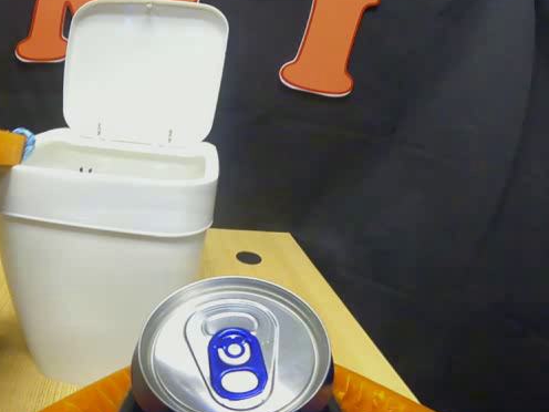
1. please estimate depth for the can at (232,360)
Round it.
10 cm
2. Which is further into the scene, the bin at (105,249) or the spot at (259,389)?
the bin at (105,249)
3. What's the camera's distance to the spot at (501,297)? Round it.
66 cm
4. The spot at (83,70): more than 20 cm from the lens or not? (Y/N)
Y
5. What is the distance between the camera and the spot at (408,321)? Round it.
80 cm
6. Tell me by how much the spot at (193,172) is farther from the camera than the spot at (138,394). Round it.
31 cm
